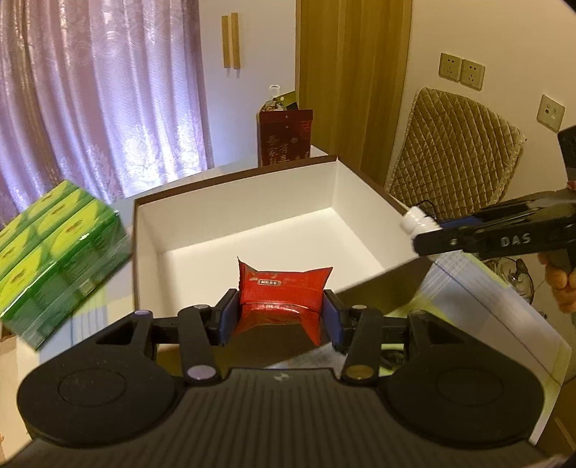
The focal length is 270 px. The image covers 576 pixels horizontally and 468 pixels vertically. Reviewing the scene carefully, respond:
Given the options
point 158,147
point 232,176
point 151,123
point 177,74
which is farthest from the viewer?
point 158,147

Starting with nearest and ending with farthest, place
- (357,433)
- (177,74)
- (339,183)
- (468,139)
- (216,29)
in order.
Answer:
1. (357,433)
2. (339,183)
3. (468,139)
4. (216,29)
5. (177,74)

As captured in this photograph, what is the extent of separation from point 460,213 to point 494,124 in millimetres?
328

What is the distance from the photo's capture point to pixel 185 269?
1.316 feet

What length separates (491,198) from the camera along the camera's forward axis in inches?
26.06

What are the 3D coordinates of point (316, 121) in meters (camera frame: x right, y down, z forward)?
(0.083, -0.323, 0.728)

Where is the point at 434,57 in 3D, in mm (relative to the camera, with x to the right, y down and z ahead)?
(516, -606, 682)

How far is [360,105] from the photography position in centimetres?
78.7

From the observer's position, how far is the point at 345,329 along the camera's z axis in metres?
0.096

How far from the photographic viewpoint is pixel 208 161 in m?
1.511

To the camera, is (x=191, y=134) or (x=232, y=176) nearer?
(x=232, y=176)

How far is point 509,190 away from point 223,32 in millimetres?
1129

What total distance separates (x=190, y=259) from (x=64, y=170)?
116.4cm

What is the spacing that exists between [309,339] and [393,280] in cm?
11.4

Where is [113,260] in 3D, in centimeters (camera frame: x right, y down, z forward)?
(-28.3, 4.4, 37.0)

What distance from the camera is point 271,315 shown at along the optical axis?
0.441 ft

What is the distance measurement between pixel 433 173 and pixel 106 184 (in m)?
1.539

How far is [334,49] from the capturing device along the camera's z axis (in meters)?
0.605

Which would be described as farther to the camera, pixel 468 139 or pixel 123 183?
pixel 123 183

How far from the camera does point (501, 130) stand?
0.567 m

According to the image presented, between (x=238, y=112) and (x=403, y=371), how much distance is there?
1089 mm

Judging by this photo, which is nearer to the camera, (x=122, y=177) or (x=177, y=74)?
(x=177, y=74)

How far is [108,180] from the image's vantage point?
120.4 cm
